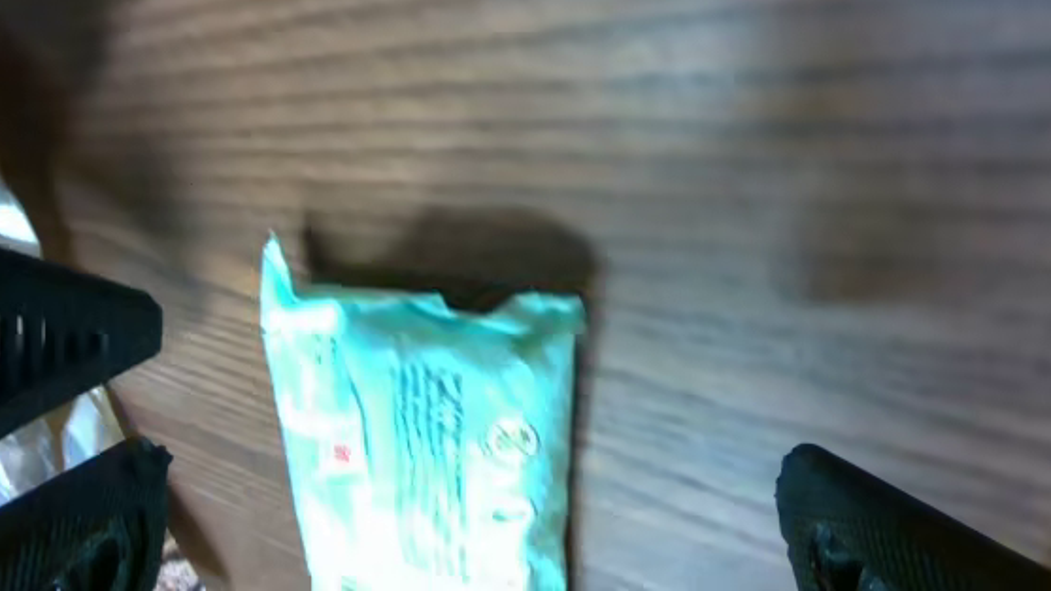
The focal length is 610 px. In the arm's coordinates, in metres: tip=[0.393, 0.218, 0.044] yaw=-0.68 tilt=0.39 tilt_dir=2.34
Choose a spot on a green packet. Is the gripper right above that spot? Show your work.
Green packet: at (423, 389)
Where the gripper would land: (551, 361)
Error right in the picture ≈ -0.026 m
Error up in the picture ≈ -0.009 m
Picture right, in the arm's axes = (cos(yaw), sin(yaw)) = (cos(-0.68), sin(-0.68)) = (0.778, -0.629)
Picture up, in the arm's axes = (-sin(yaw), cos(yaw)) = (0.629, 0.778)
Move = error right × picture right + error up × picture up = -0.026 × (0.778, -0.629) + (-0.009) × (0.629, 0.778) = (-0.026, 0.009) m
Goal = tip + move = (0.393, 0.218) + (-0.026, 0.009) = (0.367, 0.227) m
Length of the move = √((-0.026)² + 0.009²) = 0.028 m
Lined up (within 0.02 m)? 0.028 ≥ 0.02, so no
